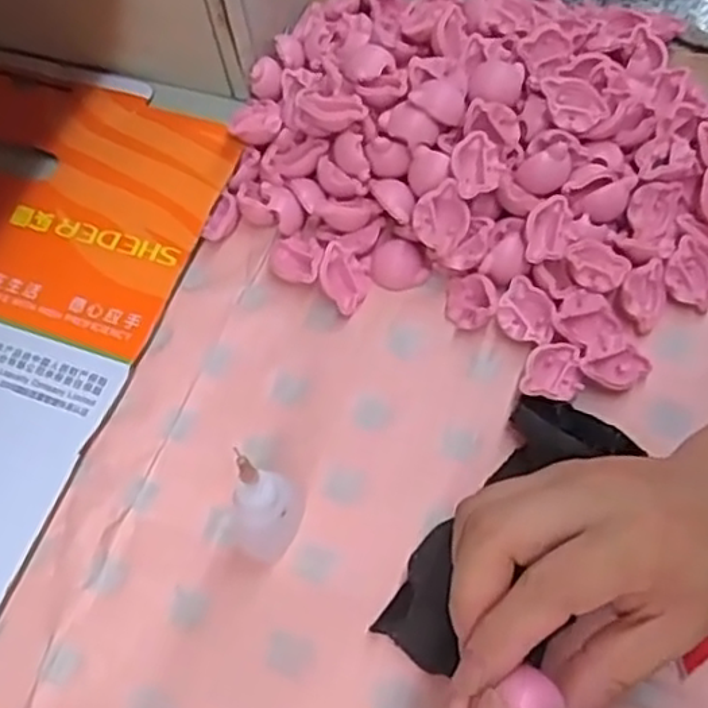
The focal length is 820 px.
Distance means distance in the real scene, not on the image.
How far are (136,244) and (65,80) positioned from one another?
139 mm

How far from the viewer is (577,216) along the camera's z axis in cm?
41.8

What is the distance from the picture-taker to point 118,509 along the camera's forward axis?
39.2cm

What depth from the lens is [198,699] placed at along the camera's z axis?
1.154 feet

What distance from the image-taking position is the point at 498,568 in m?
0.26

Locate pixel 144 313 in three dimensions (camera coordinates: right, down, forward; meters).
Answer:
(-0.108, -0.022, 0.426)

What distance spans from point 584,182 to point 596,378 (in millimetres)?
103

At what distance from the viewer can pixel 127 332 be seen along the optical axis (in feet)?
1.38

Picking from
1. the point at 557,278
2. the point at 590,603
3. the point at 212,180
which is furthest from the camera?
the point at 212,180

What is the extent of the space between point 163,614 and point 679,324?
286 mm

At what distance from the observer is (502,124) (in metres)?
0.42

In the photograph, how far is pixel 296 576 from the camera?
1.219ft

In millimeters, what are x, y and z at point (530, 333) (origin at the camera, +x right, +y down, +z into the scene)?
(88, -11, 409)

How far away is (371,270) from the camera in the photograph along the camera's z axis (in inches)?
17.34

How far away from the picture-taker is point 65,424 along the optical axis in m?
0.40

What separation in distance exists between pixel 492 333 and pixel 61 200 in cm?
25.2

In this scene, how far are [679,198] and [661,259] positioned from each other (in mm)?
37

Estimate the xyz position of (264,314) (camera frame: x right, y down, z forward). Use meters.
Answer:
(-0.047, -0.022, 0.437)

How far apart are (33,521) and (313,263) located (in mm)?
182

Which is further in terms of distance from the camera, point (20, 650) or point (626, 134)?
point (626, 134)

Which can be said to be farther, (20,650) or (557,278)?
(557,278)

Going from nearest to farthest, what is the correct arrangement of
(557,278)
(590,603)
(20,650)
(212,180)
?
(590,603), (20,650), (557,278), (212,180)
